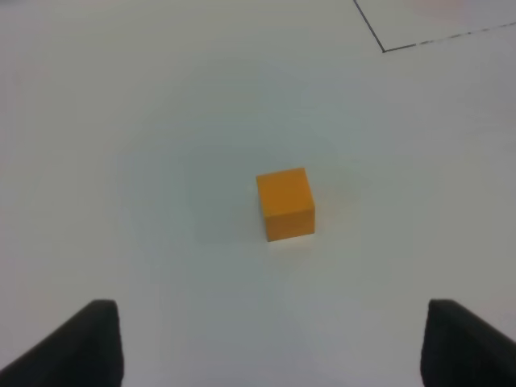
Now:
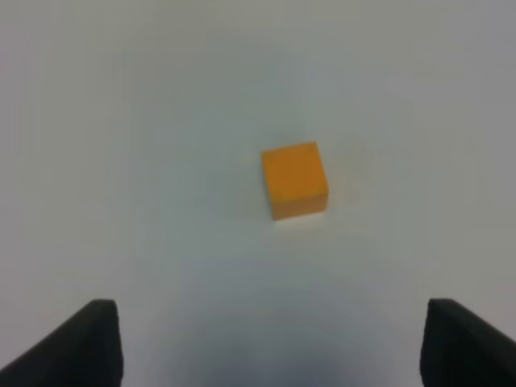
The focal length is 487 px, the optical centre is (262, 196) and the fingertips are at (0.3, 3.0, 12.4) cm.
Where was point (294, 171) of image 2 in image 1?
[283, 190]
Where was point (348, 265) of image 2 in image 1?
[337, 278]
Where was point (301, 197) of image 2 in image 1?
[289, 211]
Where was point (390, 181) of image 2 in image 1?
[372, 205]
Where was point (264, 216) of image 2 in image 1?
[259, 238]
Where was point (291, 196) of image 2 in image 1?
[280, 211]
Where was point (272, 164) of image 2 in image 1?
[265, 185]
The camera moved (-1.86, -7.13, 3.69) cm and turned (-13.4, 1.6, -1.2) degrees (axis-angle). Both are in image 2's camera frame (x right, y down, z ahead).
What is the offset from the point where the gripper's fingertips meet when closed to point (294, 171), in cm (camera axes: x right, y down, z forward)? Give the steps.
Match in image 1: (283, 190)
Lens distortion: small
Corrected for the turn = (283, 190) rotated by (13.4, -1.6, 1.2) degrees = (271, 74)
Shift in y = 74 - 171 = -97 px
Pixels from centre = 74 - 196 = -122 px
Depth = (focal length · move down - pixels from centre · move ahead) / shift = (487 · (-7.13) - (-122) · 3.69) / (-97) = (-3472.31 - (-450.18)) / (-97) = -3022.13 / (-97) = 31.2 cm
Right of the camera = (x - centre x) · depth / focal length = (294 - 262) · 31.2 / 487 = 2.1 cm
Down from the camera = (y - centre y) · depth / focal length = (171 - 196) · 31.2 / 487 = -1.6 cm
From the fingertips = (right, down, depth) - fingertips = (2.1, -1.6, 31.2) - (0.3, 3.0, 12.4) = (1.8, -4.6, 18.8) cm
Between the fingers? no
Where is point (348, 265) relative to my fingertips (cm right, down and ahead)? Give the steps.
Match in image 1: (337, 278)
Lens distortion: small
Corrected for the turn = (337, 278) rotated by (13.4, -1.6, 1.2) degrees = (322, 165)
Shift in y = 165 - 265 = -100 px
Pixels from centre = 165 - 196 = -31 px
Depth = (focal length · move down - pixels from centre · move ahead) / shift = (487 · (-7.13) - (-31) · 3.69) / (-100) = (-3472.31 - (-114.39)) / (-100) = -3357.92 / (-100) = 33.6 cm
Right of the camera = (x - centre x) · depth / focal length = (348 - 262) · 33.6 / 487 = 5.9 cm
Down from the camera = (y - centre y) · depth / focal length = (265 - 196) · 33.6 / 487 = 4.8 cm
From the fingertips = (right, down, depth) - fingertips = (5.9, 4.8, 33.6) - (0.3, 3.0, 12.4) = (5.6, 1.8, 21.2) cm
Between the fingers? no
